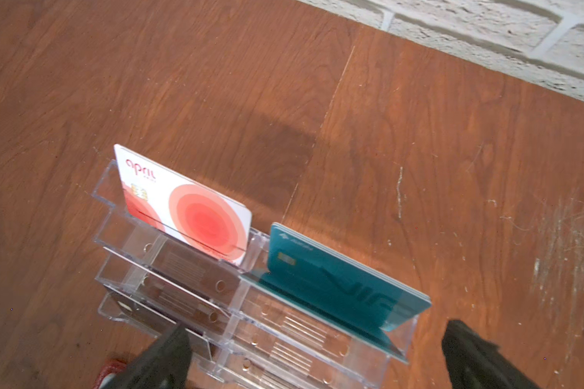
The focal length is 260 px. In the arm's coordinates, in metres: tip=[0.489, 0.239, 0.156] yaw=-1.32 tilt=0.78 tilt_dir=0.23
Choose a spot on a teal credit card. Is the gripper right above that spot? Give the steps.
Teal credit card: pixel (363, 302)
Where the gripper would land: (310, 302)
Gap right in the picture ~ 0.028 m
Gap up in the picture ~ 0.006 m
Picture right, in the arm's axes = (cos(yaw), sin(yaw)) = (cos(-1.32), sin(-1.32)) = (0.248, -0.969)
Picture up, in the arm's axes = (-sin(yaw), cos(yaw)) = (0.969, 0.248)
Move = gap right * picture right + gap up * picture up = 0.028 * (0.248, -0.969) + 0.006 * (0.969, 0.248) = (0.013, -0.026) m
New position = tip + move = (0.489, 0.239) + (0.013, -0.026) = (0.502, 0.213) m
Distance to move = sqrt(0.013**2 + (-0.026)**2) = 0.029 m
Lined up (within 0.02 m)? 0.029 >= 0.02, so no
